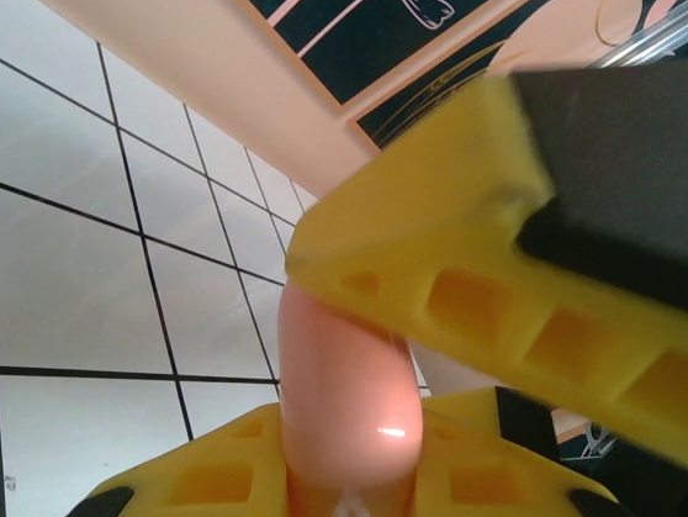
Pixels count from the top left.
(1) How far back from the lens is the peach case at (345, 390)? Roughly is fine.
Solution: That's 7cm.
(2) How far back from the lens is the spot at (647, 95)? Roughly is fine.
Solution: That's 6cm.
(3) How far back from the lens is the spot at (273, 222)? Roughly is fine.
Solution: That's 53cm.
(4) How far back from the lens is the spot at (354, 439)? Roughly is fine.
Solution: That's 7cm.
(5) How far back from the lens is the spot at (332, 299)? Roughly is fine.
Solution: That's 7cm.
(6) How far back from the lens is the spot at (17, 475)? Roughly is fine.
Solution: That's 18cm.
